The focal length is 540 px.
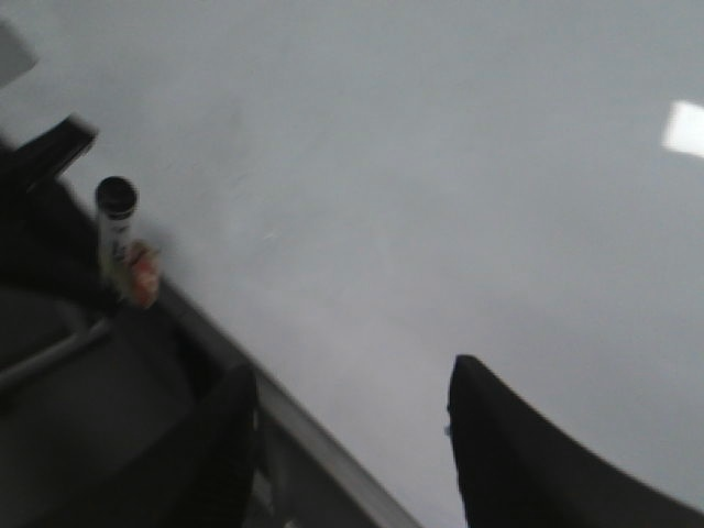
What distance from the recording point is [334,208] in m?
0.38

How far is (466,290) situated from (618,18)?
0.17 m

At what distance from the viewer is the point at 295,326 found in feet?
1.23

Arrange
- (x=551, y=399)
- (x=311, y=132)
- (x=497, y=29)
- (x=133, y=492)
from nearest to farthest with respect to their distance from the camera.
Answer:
(x=133, y=492) → (x=551, y=399) → (x=497, y=29) → (x=311, y=132)

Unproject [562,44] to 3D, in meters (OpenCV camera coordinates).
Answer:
(0.121, -0.122, 0.318)

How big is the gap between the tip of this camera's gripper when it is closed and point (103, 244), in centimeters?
19.6

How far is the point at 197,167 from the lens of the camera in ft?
1.45

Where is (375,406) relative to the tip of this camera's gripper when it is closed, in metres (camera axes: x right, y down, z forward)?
(0.011, 0.065, 0.221)

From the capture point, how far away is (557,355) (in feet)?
0.96

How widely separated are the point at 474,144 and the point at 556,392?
0.15 meters

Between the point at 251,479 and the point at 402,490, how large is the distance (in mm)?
247

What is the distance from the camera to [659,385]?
0.881ft

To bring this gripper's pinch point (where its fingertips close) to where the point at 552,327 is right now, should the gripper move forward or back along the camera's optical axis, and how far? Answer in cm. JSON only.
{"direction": "forward", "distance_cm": 17.9}

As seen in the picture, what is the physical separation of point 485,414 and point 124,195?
202 mm

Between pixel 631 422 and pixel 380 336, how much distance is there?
146mm

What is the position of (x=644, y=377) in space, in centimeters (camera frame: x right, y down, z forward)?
(14.4, 6.3, 27.2)

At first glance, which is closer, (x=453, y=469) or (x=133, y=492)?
(x=133, y=492)

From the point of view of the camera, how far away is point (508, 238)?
315 millimetres

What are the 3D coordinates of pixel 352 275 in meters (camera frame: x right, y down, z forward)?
(-0.003, 0.015, 0.361)

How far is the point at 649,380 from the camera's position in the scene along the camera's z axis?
10.67 inches

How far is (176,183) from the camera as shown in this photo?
0.45m

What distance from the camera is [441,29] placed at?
1.178 feet

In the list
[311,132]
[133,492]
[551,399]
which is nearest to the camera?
[133,492]

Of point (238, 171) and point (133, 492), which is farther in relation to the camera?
point (238, 171)

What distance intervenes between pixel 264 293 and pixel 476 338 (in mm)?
157

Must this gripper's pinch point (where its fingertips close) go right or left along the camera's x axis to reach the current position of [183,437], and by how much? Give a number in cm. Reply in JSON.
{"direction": "left", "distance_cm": 2.7}

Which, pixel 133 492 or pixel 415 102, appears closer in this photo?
pixel 133 492
